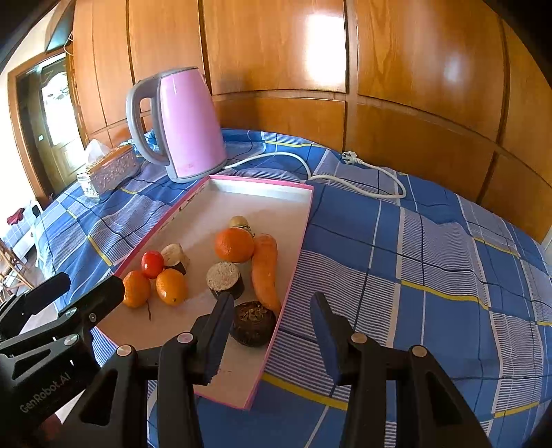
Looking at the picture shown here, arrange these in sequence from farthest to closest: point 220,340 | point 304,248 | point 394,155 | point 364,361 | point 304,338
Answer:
point 394,155 > point 304,248 > point 304,338 > point 220,340 > point 364,361

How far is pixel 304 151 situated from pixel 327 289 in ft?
1.17

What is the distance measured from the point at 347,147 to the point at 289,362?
18.45 inches

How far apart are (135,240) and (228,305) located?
0.879 feet

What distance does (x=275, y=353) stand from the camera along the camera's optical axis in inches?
6.60

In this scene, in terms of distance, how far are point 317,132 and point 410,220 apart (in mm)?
304

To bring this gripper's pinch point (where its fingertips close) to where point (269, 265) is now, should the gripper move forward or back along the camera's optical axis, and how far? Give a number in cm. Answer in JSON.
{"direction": "forward", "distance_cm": 7.4}

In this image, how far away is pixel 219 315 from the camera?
0.09 metres

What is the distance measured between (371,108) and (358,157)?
0.422 ft

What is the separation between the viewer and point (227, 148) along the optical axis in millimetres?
525

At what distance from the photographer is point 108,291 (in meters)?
0.10

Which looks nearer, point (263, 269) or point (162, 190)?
point (263, 269)

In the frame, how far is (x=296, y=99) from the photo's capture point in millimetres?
418

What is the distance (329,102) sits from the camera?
0.39 metres

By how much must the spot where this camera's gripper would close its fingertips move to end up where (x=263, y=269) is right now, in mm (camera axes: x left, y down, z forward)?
(8, -10, 68)

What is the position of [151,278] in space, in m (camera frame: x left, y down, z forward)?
(0.128, 0.041, 0.201)

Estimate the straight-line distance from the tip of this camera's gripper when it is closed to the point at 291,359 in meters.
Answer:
0.08

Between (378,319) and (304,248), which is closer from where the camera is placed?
(378,319)

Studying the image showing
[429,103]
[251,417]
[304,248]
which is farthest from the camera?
[429,103]

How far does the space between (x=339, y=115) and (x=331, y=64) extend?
5.03 inches

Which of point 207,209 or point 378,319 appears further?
point 207,209

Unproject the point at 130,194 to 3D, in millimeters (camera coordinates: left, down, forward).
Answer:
(334, -111, 416)

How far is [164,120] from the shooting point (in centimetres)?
31.6

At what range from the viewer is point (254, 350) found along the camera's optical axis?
0.17 m

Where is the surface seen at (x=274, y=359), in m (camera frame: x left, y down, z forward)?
(-0.003, 0.103, 0.163)

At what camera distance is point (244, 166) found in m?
0.43

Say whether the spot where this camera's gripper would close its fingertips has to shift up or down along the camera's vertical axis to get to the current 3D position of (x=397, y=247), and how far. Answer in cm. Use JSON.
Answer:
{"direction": "up", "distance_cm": 2.6}
